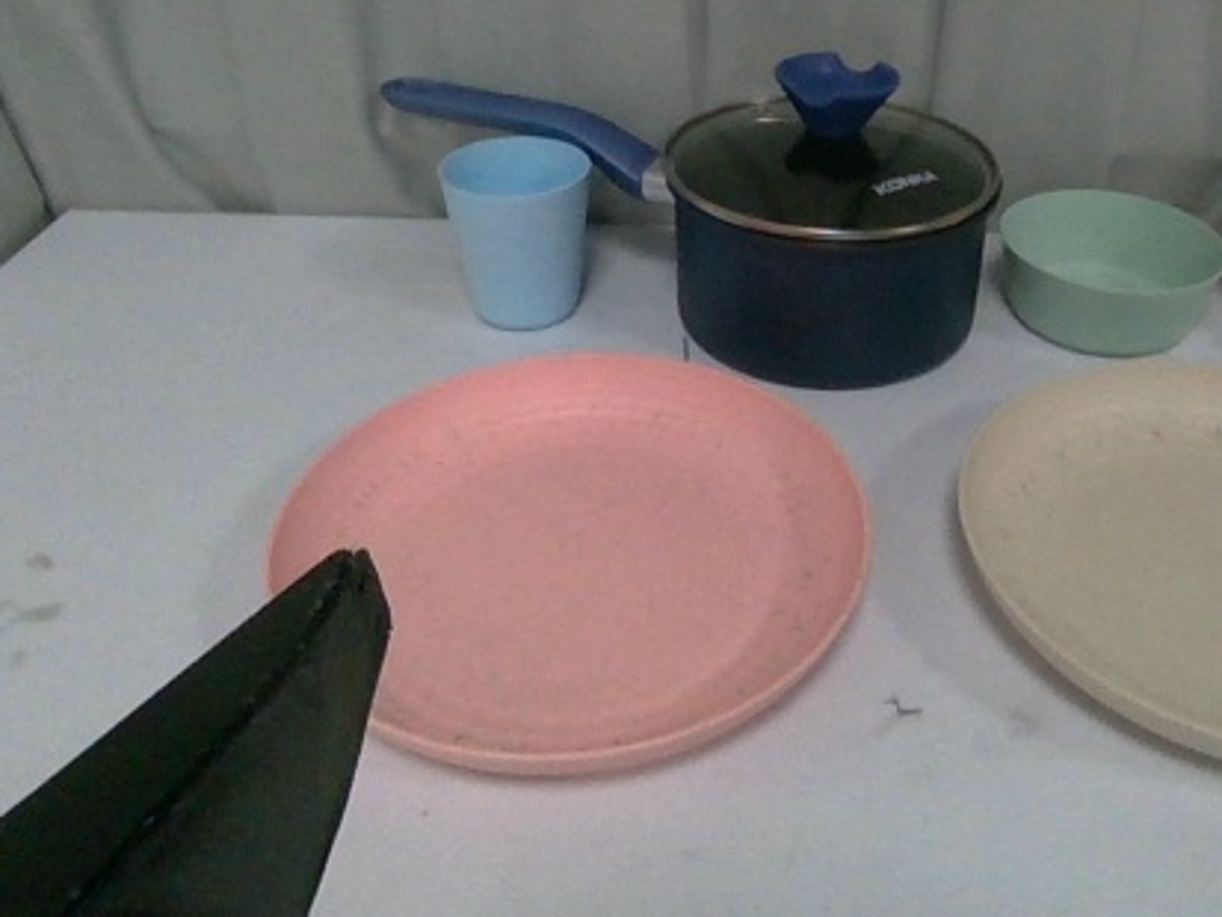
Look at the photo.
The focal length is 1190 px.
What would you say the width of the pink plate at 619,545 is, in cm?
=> approx. 22.4 centimetres
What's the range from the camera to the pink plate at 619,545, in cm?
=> approx. 48.1 centimetres
